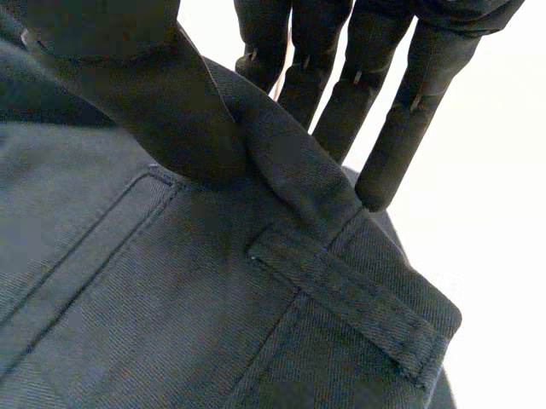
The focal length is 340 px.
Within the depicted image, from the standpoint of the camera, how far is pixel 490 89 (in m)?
0.50

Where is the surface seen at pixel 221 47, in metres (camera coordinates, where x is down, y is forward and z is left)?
(-0.345, 0.747, 0.109)

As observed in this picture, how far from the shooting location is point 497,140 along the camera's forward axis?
0.50 meters

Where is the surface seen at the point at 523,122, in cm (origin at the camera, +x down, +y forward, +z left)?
(-11.3, 47.2, -35.9)

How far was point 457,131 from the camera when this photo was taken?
21.21 inches

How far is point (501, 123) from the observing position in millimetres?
492

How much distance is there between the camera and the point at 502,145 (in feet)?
1.62

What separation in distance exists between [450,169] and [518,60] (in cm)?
17.7

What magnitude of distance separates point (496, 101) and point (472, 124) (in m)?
0.04

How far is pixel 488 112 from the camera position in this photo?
1.651 feet

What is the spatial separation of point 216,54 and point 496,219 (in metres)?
0.63

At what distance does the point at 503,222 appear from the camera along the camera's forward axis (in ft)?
1.61

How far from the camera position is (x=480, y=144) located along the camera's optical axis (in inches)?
20.33

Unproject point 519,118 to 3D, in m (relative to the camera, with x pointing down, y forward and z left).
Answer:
(-0.120, 0.474, -0.356)

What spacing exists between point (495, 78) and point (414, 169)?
0.18 m

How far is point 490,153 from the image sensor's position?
0.51 meters
